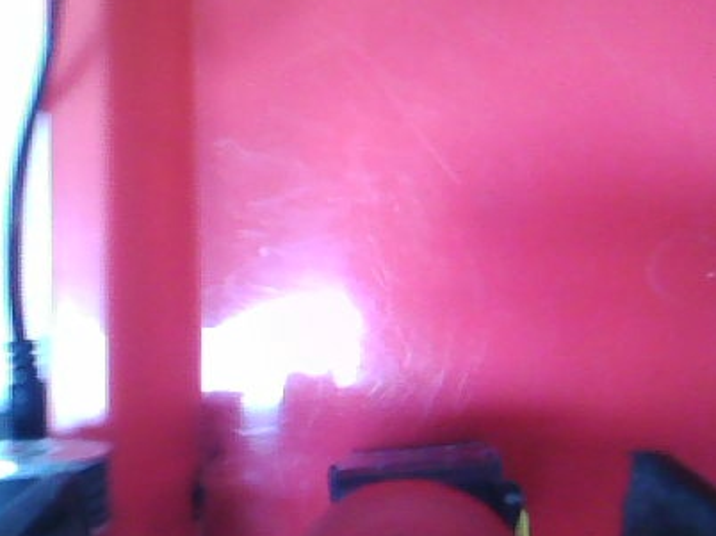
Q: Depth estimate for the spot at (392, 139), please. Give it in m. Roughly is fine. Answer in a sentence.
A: The depth is 0.21 m.
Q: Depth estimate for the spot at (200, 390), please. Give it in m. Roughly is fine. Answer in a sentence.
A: The depth is 0.21 m.
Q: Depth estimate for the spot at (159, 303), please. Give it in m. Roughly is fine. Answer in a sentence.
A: The depth is 0.20 m.
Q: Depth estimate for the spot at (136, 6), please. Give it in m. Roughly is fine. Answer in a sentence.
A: The depth is 0.19 m.
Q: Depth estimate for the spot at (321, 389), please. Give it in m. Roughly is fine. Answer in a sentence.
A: The depth is 0.21 m.
